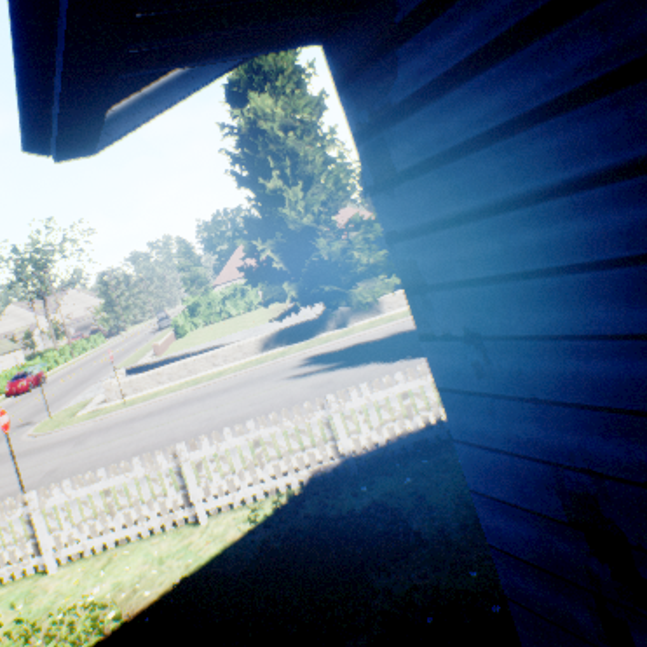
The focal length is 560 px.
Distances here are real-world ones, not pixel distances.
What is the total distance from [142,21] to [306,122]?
2370 cm

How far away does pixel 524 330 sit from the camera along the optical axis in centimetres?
209

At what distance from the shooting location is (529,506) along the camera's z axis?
2414 millimetres

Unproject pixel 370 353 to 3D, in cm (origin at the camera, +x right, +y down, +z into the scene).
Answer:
(136, 83, 1827)

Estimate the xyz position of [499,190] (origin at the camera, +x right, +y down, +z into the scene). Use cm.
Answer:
(58, -45, 194)

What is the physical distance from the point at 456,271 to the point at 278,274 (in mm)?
24008

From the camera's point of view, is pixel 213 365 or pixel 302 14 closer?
pixel 302 14

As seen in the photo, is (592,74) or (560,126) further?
(560,126)

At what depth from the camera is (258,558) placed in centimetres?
758

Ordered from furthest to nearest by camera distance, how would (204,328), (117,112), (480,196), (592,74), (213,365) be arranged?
1. (204,328)
2. (213,365)
3. (117,112)
4. (480,196)
5. (592,74)

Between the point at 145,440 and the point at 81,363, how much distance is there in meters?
45.0

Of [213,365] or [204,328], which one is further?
[204,328]

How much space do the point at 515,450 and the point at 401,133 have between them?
51.0 inches

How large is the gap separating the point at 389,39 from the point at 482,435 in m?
1.62

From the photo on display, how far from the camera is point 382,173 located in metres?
2.40

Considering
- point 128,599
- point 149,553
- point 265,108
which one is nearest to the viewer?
point 128,599

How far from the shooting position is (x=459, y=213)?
2129 millimetres

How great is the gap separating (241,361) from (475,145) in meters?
22.3

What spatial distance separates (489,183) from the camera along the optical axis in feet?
6.45

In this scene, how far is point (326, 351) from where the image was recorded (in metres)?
20.9

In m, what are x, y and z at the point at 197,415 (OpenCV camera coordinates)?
(-3.77, 2.68, 16.61)

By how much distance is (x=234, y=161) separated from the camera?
24428 mm

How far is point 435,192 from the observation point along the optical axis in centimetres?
219
